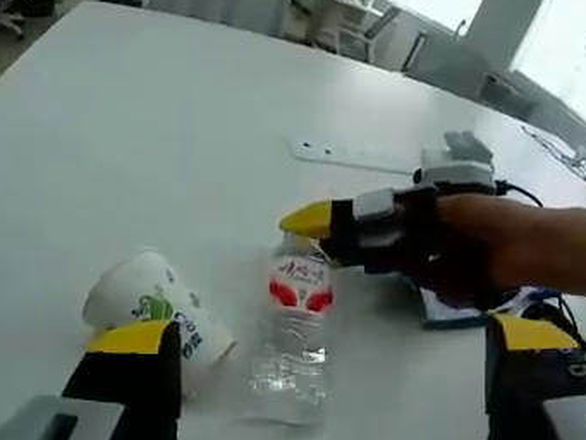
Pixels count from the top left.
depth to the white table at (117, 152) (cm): 36.8
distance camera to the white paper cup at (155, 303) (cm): 19.7
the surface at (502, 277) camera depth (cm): 22.8
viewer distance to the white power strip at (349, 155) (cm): 54.9
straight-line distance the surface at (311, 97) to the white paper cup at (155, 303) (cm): 57.3
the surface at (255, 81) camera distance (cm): 64.1
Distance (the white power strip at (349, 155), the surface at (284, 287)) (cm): 34.5
